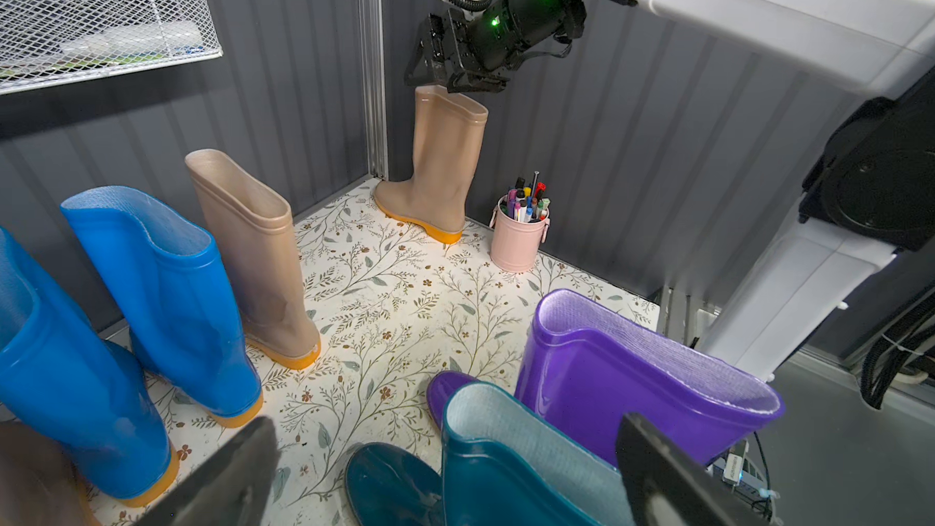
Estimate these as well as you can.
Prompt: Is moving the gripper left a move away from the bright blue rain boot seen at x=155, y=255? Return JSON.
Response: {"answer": false}

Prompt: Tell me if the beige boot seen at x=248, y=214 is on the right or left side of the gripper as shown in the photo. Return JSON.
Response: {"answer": "left"}

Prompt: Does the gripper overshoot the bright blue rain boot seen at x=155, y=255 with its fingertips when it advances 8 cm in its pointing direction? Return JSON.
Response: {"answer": false}

